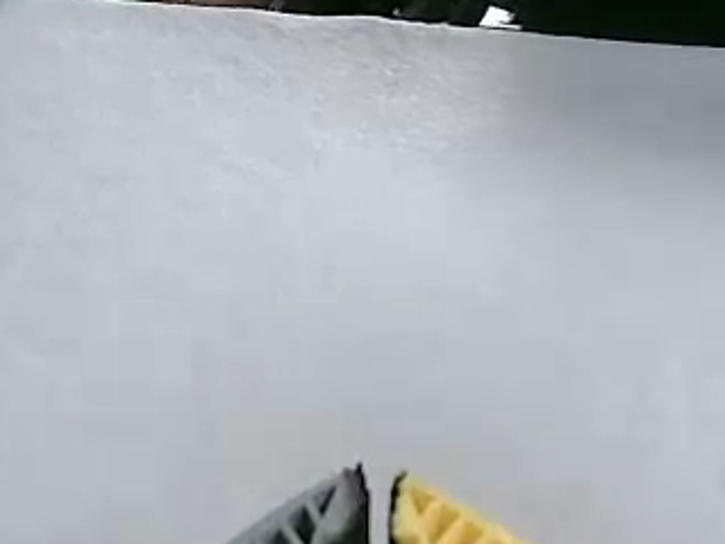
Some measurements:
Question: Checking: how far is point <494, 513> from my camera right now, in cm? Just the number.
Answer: 24.8

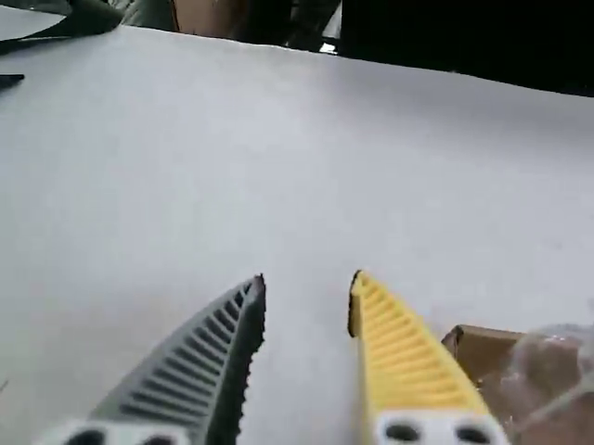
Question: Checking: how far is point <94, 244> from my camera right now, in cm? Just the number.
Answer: 25.1

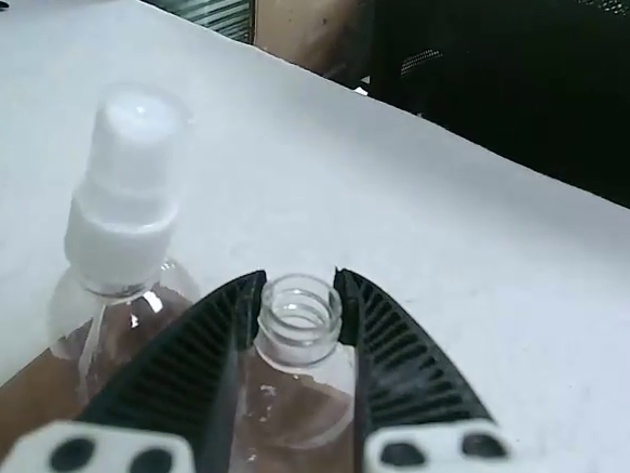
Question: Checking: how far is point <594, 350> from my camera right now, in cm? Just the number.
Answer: 23.6

